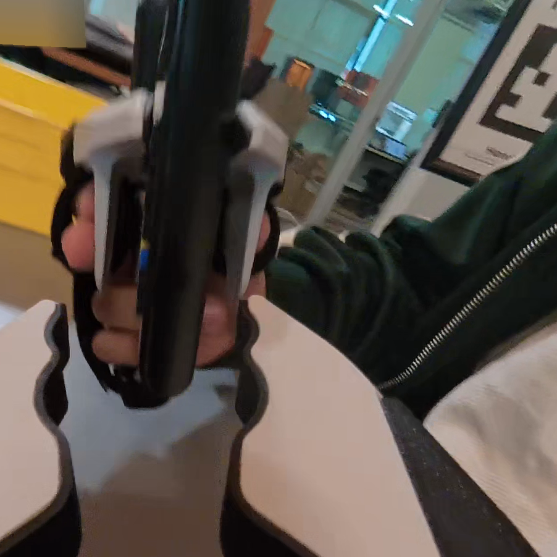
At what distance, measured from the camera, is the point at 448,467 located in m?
0.083

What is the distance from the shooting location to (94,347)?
0.217m

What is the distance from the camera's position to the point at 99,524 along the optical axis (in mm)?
201

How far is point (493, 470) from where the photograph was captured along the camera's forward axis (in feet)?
0.980

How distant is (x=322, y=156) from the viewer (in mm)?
4771

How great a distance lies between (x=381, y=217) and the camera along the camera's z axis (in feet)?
11.105

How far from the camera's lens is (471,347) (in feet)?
1.208

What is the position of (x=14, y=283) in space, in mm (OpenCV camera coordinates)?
(-198, 3, 340)

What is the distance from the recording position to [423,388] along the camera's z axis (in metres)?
0.381

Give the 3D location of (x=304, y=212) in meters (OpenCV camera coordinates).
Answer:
(0.160, -0.571, 4.836)

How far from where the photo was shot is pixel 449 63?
5037 mm
